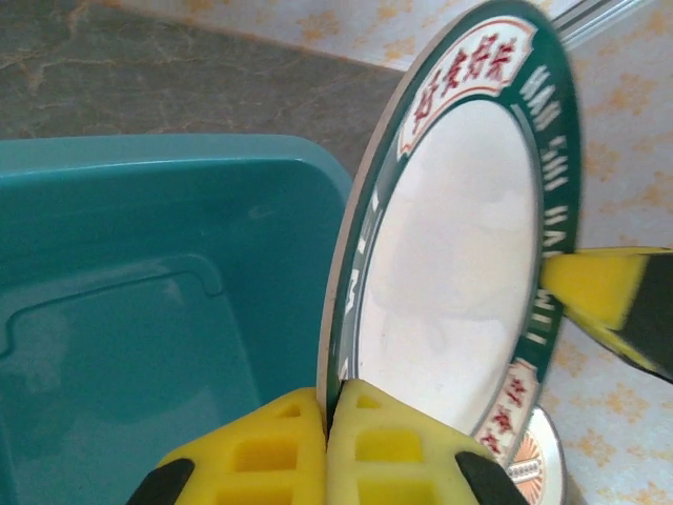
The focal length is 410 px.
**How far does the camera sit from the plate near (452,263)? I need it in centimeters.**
15.5 centimeters

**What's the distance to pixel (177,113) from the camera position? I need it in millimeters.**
396 millimeters

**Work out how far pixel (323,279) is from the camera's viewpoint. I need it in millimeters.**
277 millimeters

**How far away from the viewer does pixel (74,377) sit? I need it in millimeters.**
296 millimeters

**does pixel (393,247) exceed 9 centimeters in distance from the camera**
Yep

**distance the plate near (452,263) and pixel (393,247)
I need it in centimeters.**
4.1 centimeters

